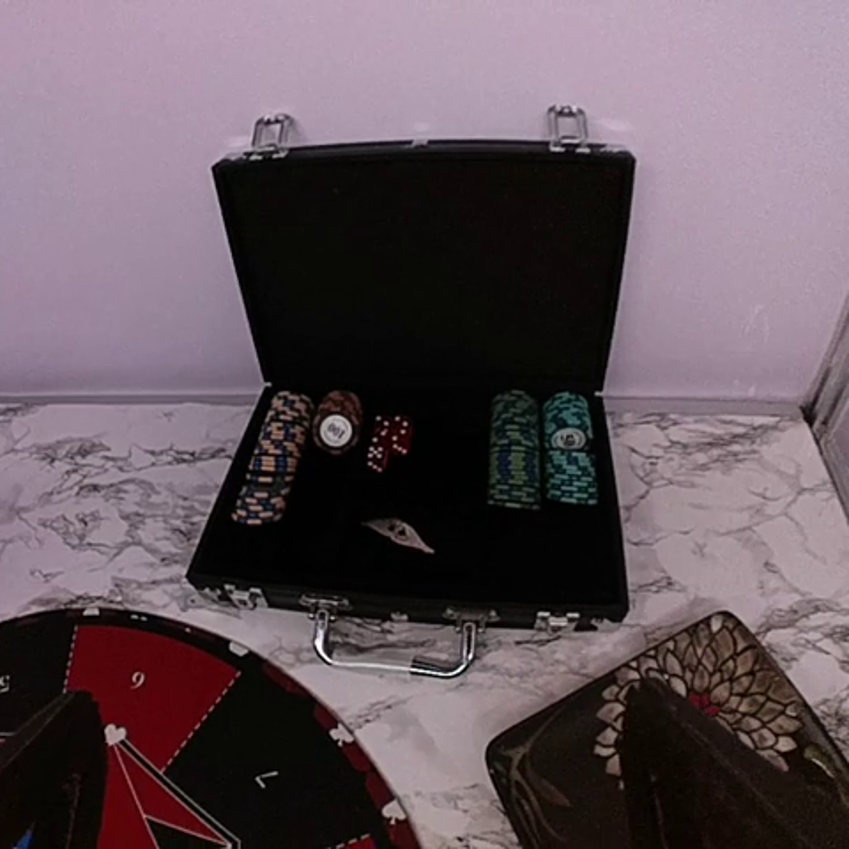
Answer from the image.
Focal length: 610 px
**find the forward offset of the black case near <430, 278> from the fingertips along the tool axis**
39.1 centimetres

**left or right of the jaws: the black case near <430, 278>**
right

